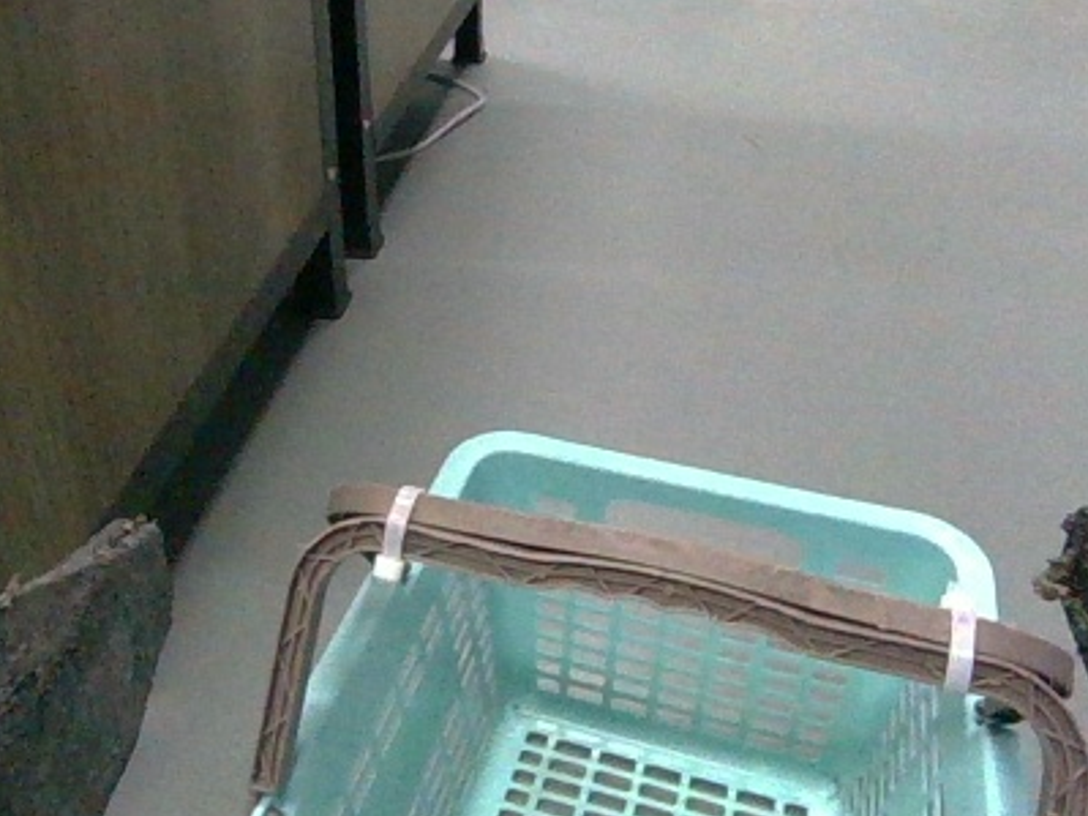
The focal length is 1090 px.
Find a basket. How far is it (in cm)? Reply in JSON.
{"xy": [661, 727], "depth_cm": 63.3}
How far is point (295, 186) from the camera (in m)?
0.936
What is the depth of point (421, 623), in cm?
52.5
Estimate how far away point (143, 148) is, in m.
0.663
